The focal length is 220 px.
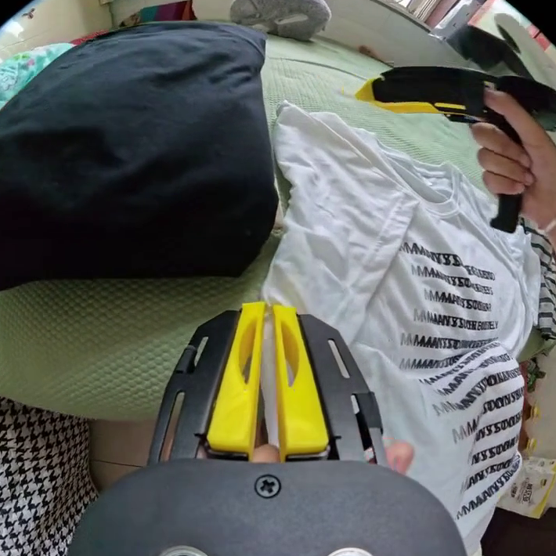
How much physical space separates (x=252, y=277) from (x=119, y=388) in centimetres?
15.3

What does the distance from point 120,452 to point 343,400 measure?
0.730 metres

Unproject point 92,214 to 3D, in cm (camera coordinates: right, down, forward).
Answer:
(-11.1, -4.4, 10.3)

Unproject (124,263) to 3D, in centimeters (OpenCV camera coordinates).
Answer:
(-9.9, -1.3, 12.2)

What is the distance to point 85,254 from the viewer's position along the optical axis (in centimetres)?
10.6

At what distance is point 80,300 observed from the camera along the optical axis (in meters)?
0.137

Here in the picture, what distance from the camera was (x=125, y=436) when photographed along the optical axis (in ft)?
1.362

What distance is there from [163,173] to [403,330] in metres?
0.246

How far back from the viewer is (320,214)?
21.3 centimetres

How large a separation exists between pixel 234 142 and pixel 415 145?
0.410m

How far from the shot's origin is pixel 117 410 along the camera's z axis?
0.145 m

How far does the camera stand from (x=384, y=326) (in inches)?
7.79

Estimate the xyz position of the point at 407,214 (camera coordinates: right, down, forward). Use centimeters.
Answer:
(16.5, -8.7, 25.2)

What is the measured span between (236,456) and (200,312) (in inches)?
5.13

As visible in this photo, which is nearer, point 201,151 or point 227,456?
point 227,456

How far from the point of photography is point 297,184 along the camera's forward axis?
0.694 feet

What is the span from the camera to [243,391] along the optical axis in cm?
7.0

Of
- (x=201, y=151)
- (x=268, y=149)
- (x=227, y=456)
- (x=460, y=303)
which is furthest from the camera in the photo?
(x=460, y=303)

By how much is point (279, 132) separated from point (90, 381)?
1.038 feet

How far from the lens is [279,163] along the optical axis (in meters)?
0.217

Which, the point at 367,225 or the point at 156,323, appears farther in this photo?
the point at 367,225

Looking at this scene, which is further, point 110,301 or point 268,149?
point 268,149

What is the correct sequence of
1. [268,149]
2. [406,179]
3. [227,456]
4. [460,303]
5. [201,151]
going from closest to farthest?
[227,456], [201,151], [268,149], [460,303], [406,179]
